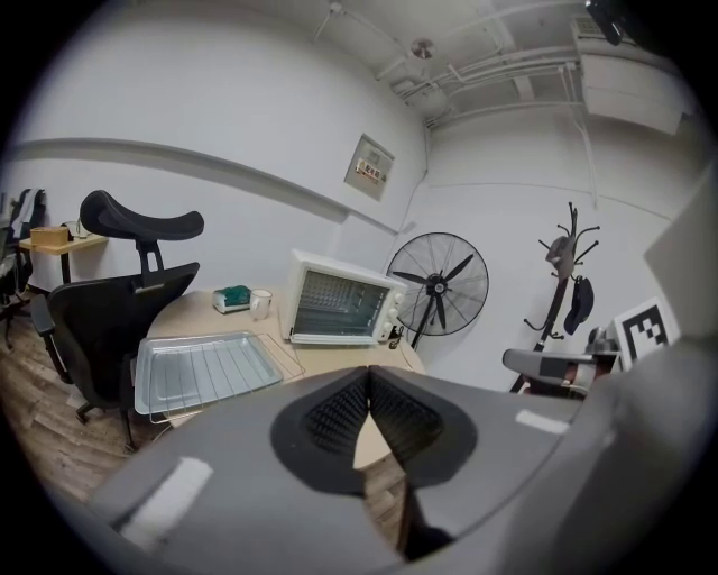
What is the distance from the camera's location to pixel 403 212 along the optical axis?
1.83 meters

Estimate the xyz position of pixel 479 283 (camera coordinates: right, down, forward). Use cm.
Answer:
(84.6, -1.9, 108.2)

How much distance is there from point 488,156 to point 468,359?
6.354 feet

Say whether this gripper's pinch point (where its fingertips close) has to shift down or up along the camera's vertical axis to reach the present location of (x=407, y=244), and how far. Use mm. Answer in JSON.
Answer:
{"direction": "up", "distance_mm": 350}

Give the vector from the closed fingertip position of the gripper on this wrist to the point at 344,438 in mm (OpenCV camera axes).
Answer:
(-18, 32, -34)

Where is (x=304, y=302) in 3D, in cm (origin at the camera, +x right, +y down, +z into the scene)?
(-25.2, 7.2, 71.7)

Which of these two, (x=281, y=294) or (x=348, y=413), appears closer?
(x=348, y=413)

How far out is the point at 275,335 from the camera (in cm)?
50.9

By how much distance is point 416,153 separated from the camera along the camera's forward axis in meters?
1.66

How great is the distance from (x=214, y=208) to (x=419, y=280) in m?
1.64

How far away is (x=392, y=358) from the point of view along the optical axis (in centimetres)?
60.6

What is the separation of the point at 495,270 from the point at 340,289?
123.3 centimetres

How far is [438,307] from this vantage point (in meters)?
1.19

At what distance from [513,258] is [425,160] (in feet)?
5.18

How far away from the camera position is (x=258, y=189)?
1121mm

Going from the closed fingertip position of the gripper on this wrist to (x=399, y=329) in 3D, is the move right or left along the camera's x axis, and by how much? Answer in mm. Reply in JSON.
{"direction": "right", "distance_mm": 165}

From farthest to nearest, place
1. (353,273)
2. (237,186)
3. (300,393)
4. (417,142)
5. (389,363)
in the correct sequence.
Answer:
1. (417,142)
2. (237,186)
3. (389,363)
4. (353,273)
5. (300,393)

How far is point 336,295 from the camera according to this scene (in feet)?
2.57

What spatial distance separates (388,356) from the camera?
61.7cm

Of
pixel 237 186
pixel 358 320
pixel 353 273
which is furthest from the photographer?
pixel 237 186

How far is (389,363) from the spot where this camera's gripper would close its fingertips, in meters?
0.52

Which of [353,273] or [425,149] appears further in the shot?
[425,149]

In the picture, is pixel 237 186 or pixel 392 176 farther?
pixel 392 176

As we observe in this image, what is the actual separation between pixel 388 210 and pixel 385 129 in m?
0.87

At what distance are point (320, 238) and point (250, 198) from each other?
0.69 meters

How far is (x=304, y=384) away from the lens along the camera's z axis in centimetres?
8.0

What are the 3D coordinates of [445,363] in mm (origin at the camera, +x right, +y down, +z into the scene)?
(738, 682, 1333)
